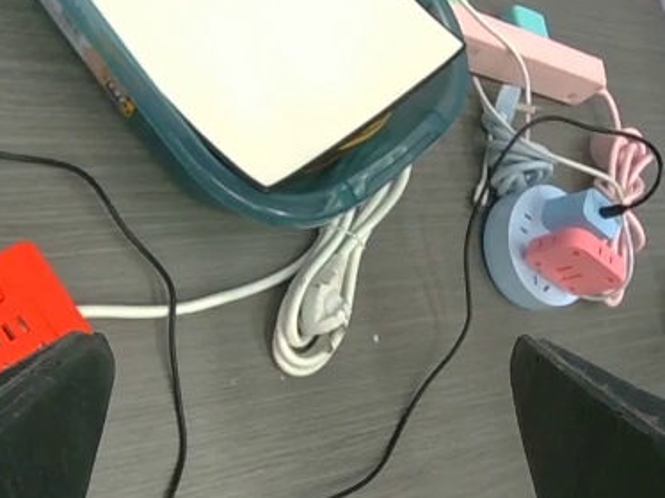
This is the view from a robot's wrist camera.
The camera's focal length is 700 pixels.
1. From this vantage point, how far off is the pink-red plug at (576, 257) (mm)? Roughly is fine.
515
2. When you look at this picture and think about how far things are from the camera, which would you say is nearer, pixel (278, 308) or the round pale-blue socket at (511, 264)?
pixel (278, 308)
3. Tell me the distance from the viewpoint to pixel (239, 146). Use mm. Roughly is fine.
379
